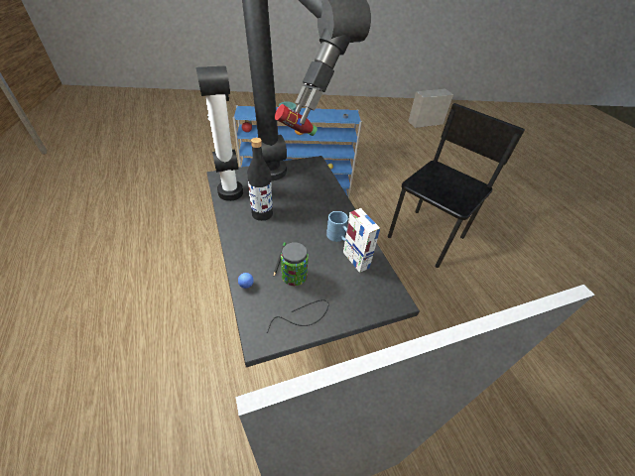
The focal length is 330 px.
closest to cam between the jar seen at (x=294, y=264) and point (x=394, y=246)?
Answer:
The jar seen at (x=294, y=264)
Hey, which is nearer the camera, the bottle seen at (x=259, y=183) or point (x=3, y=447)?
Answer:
The bottle seen at (x=259, y=183)
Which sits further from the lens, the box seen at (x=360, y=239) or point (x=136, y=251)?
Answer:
Point (x=136, y=251)
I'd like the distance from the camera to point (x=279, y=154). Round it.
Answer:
130 cm
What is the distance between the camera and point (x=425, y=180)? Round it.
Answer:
208 cm
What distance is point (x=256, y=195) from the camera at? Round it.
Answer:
112 cm
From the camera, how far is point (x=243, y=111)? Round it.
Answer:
213 cm
